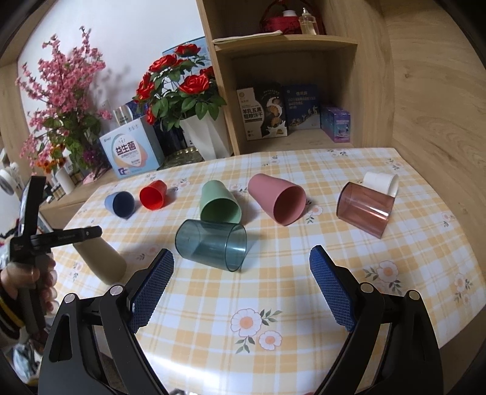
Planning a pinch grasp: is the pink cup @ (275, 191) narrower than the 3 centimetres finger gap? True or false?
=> false
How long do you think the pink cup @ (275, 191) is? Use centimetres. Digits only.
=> 11.5
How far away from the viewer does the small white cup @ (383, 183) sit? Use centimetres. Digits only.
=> 27.5
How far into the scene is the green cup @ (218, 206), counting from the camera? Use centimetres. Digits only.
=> 35.2
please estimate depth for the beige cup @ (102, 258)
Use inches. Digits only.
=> 10.0
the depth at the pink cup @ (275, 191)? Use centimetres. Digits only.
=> 29.5
